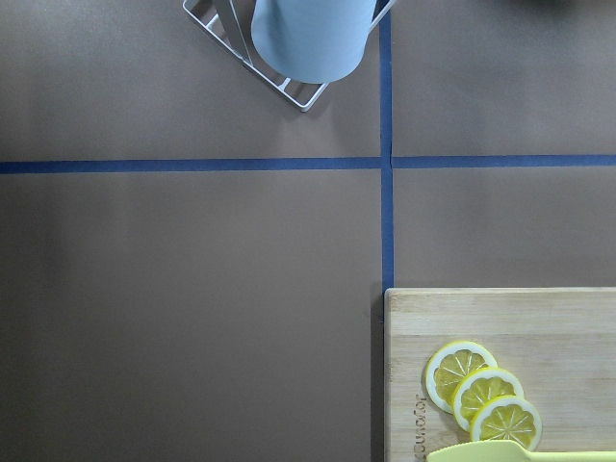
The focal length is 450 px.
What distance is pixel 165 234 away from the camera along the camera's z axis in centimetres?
37.5

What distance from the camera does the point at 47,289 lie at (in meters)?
0.37

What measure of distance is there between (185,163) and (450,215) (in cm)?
22.7

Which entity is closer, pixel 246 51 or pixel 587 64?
pixel 246 51

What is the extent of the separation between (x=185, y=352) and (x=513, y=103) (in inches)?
13.64

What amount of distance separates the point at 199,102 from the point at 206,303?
16.9cm

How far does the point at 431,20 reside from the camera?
1.239 feet

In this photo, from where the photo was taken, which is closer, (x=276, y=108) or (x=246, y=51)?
(x=246, y=51)

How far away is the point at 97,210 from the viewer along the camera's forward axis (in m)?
0.38

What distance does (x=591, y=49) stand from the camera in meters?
0.38

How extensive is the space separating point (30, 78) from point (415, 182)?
0.34 m

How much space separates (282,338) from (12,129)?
287mm

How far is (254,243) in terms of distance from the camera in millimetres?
376

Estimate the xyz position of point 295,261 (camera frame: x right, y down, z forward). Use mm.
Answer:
(-10, 23, 376)

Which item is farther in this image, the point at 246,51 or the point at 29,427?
the point at 29,427

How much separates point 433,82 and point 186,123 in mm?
211

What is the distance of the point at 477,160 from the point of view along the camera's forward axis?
37.7 cm

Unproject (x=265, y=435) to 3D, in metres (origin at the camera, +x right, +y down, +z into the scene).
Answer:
(-0.036, 0.169, 0.374)

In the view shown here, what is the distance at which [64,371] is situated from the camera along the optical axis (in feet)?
1.23

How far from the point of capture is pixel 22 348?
373mm

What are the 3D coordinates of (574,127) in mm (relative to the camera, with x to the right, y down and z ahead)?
(225, -90, 378)
